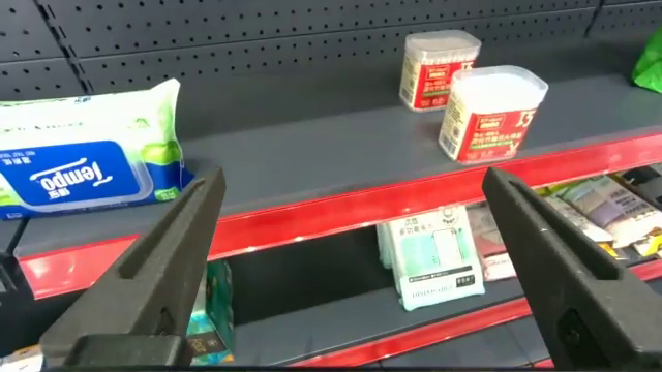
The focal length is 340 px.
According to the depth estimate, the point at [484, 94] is 316 millimeters from the camera.
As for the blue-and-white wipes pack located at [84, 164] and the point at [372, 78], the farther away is the point at [372, 78].
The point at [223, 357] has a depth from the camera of 579 millimeters.
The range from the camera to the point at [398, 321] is 659 millimeters.
